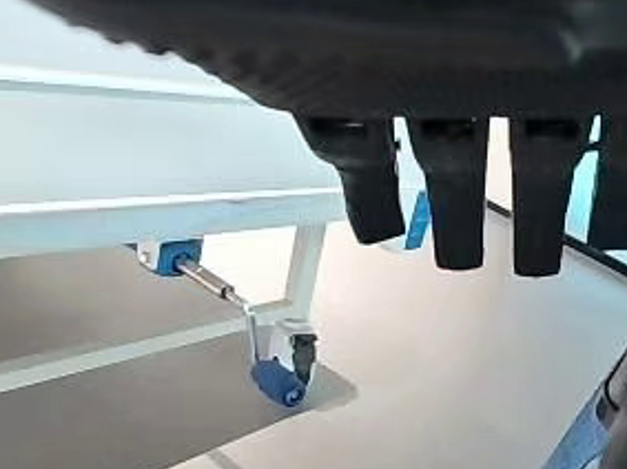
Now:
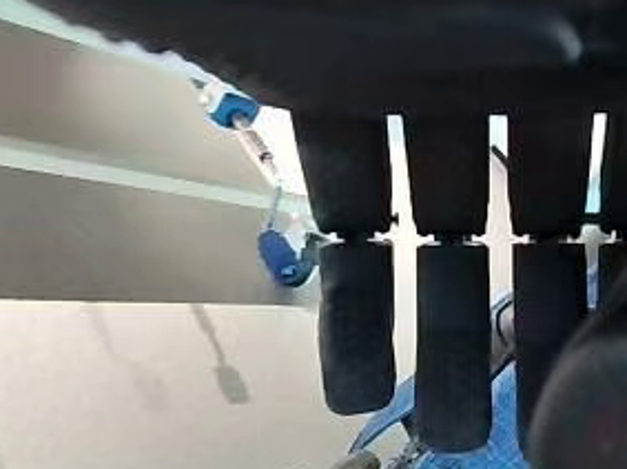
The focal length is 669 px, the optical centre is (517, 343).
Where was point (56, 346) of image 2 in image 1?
out of view
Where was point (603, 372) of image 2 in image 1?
moved
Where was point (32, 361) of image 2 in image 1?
out of view
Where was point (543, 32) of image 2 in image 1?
on the gripper
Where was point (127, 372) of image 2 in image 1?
out of view
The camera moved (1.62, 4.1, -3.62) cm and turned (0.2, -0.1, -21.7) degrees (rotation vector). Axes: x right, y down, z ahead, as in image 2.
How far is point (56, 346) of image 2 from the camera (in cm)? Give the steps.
Match in image 1: out of view, so can't triangulate
Depth ≈ 77.0 cm
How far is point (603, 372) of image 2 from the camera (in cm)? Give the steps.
Match in image 1: it moved, so can't triangulate
Depth ≈ 7.3 cm
